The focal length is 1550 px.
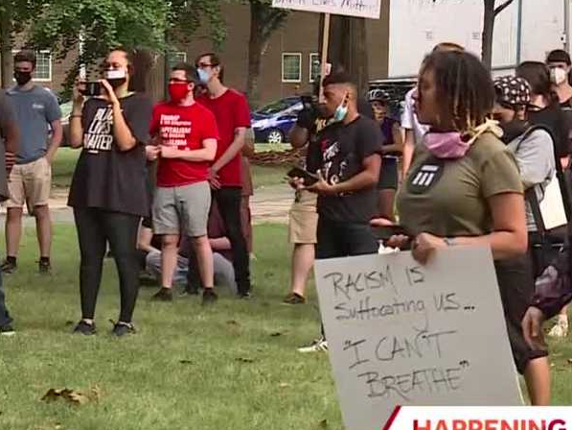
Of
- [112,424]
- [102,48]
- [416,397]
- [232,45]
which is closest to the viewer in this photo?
[416,397]

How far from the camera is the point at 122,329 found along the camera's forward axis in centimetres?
1045

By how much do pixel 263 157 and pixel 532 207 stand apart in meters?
28.4

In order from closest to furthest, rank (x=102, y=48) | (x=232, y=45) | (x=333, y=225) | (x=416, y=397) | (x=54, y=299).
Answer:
(x=416, y=397), (x=333, y=225), (x=54, y=299), (x=102, y=48), (x=232, y=45)

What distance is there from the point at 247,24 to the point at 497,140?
211ft

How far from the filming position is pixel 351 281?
5044mm

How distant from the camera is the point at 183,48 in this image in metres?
31.3

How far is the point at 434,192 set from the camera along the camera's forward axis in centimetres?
516

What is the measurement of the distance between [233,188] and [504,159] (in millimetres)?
8278

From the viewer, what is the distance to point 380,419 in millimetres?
4992

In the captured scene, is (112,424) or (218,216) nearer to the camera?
(112,424)

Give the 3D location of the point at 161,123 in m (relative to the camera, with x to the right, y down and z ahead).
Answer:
(-0.97, -0.71, 12.03)

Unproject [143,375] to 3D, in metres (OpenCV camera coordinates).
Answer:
(-0.82, 0.93, 8.90)

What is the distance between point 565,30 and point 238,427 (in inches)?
2289

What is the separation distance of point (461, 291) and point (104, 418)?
3.26m

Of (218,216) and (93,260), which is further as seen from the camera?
(218,216)

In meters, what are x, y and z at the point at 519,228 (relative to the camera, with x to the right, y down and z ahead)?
(0.77, 0.05, 5.13)

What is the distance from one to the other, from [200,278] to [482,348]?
8229 mm

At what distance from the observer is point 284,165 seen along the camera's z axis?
34911mm

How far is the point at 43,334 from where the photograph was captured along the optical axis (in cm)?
1046

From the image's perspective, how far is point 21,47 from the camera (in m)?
30.1

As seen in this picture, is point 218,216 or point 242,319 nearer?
point 242,319

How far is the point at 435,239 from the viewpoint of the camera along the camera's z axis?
4885mm
